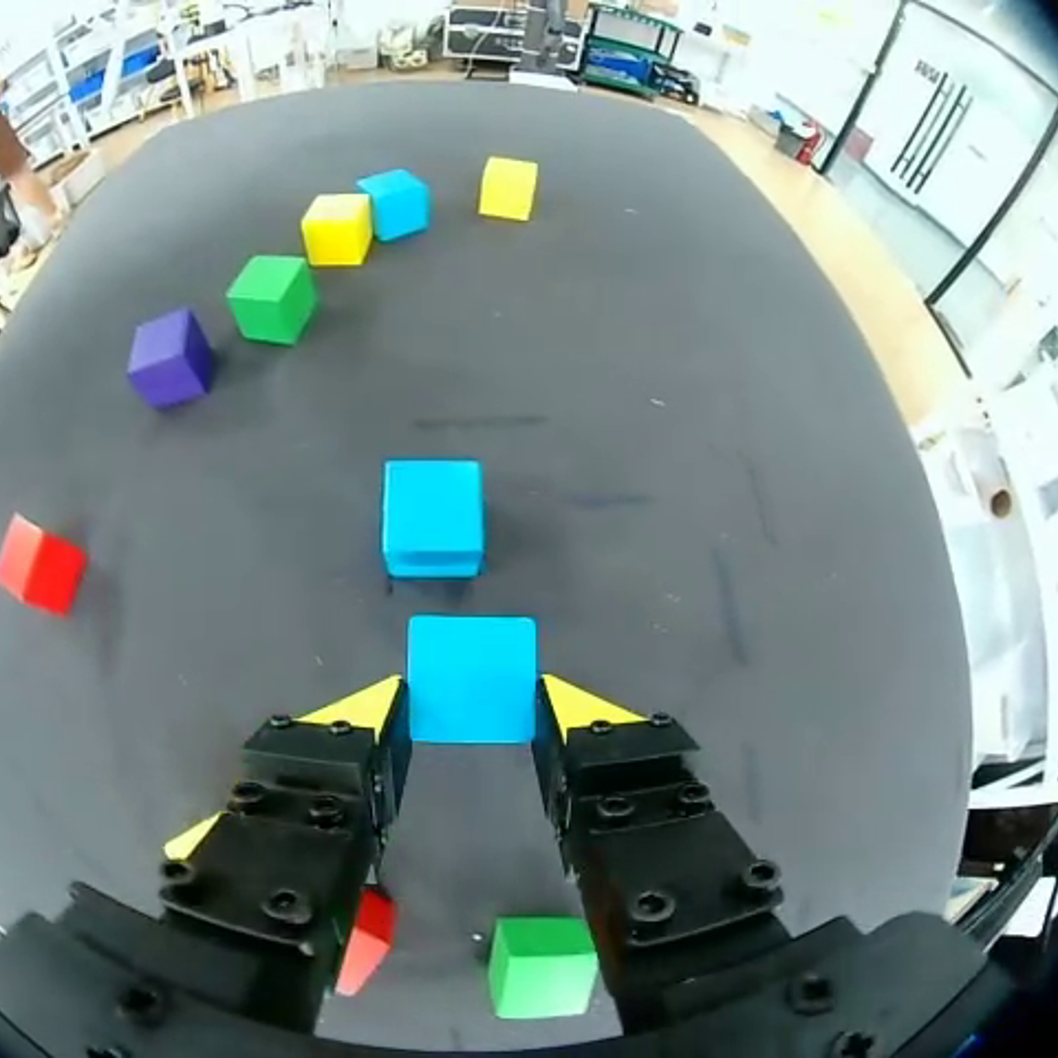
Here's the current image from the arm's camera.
To get to the light blue plastic cube at pixel column 470, row 666, must the purple cube at pixel column 173, row 358 move right or left in the picture?

right

The yellow cube at pixel column 338, row 219 is the target. Which way does the purple cube at pixel column 173, row 358 have to move in the image to reach it, right or left?

right

Considering only width, is the light blue plastic cube at pixel column 470, row 666 too wide to pass between fingers opened to 60 millimeters? (yes/no)

no

The green cube at pixel column 270, row 296 is the target. Which way does the light blue plastic cube at pixel column 470, row 666 have to move in the image to reach it, right or left?

left

to bring the purple cube at pixel column 173, row 358 to the light blue plastic cube at pixel column 470, row 666, closer to camera or farther from camera?

closer

If the light blue plastic cube at pixel column 470, row 666 is the reference, is the yellow cube at pixel column 338, row 219 closer to the camera or farther away?

farther

